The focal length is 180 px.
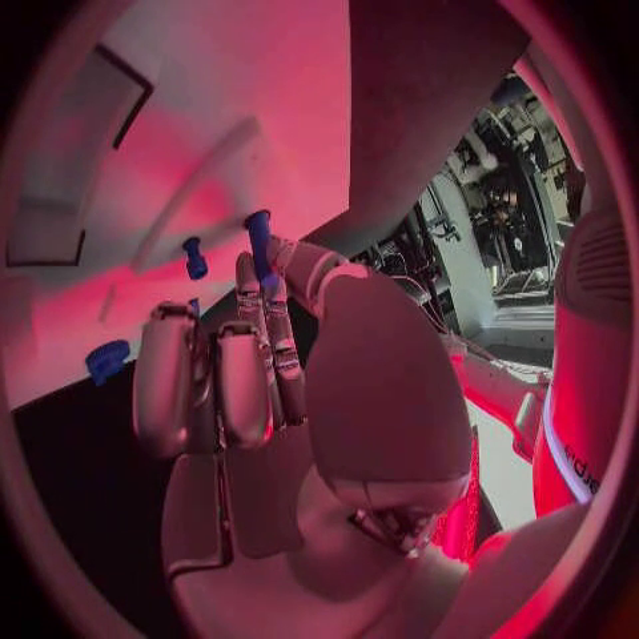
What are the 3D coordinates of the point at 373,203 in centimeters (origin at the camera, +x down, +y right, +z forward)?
(-14.0, 8.7, 24.0)

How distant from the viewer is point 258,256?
120mm

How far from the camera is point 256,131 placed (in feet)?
0.21

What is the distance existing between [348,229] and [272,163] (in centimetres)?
23.1

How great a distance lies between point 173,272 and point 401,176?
26.9cm

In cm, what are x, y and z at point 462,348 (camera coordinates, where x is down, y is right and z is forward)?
(6.1, 38.2, 37.1)

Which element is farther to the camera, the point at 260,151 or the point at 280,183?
the point at 280,183

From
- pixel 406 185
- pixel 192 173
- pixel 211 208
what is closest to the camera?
pixel 192 173

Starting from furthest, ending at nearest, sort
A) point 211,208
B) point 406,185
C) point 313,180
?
point 406,185, point 313,180, point 211,208

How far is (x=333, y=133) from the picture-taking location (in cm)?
9.1

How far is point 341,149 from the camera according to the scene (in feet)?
0.36

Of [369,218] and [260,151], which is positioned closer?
[260,151]

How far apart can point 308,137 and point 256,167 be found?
3.4cm

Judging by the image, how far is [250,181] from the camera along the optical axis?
91 mm

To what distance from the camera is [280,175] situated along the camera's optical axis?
0.334 ft

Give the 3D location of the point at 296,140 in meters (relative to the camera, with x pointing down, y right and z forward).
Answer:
(-0.082, -0.011, 0.083)

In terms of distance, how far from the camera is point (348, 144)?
10.6 cm

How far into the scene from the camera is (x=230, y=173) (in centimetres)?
7.6

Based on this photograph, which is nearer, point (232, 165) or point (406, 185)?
point (232, 165)

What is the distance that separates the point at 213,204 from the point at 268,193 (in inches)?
1.55

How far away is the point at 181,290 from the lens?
143 millimetres

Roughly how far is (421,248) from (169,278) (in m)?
0.61
